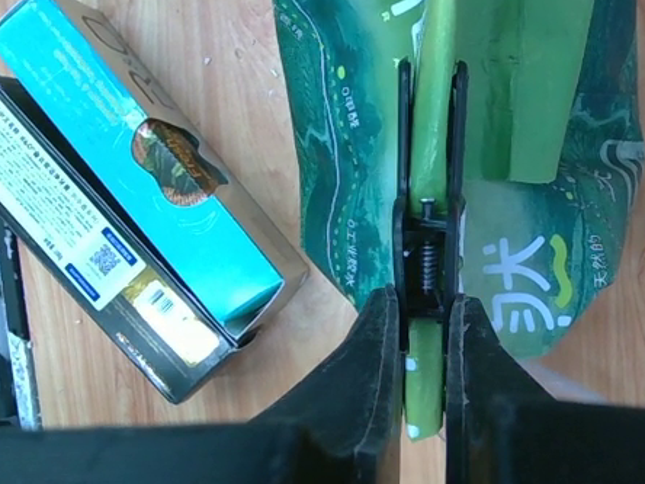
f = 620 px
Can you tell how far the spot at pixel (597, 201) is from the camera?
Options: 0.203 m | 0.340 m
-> 0.203 m
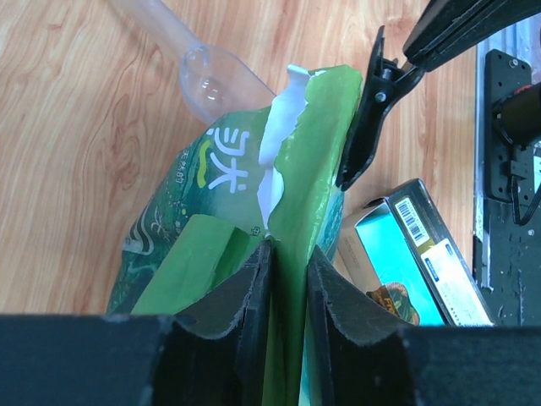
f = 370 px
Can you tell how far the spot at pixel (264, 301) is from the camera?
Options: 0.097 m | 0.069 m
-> 0.097 m
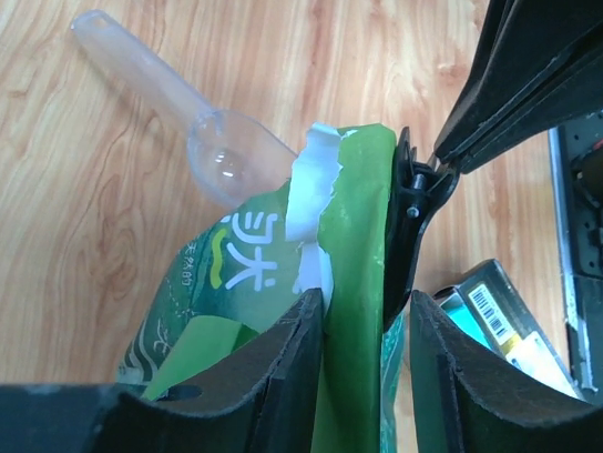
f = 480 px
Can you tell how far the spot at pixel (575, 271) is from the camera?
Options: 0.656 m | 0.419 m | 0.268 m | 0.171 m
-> 0.419 m
